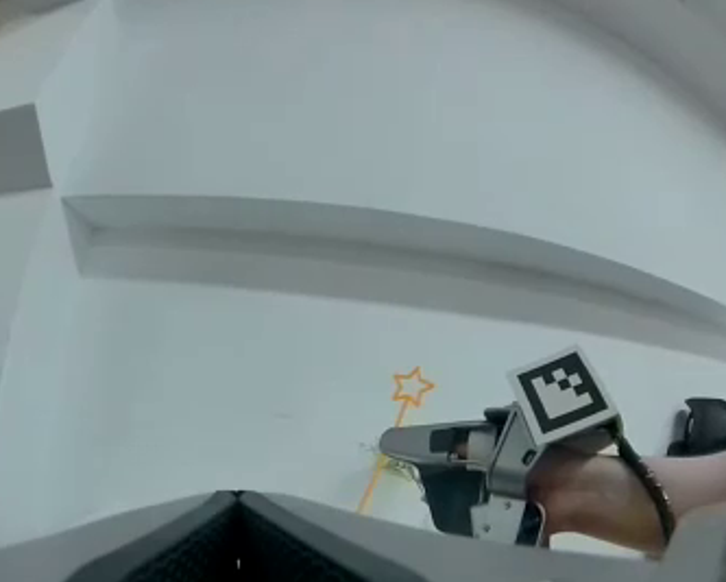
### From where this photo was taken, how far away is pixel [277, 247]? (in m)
~0.804 m.

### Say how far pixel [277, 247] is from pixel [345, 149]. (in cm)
~28.2 cm.

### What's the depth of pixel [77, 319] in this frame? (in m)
~0.603 m.

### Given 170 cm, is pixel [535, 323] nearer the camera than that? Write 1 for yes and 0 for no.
1

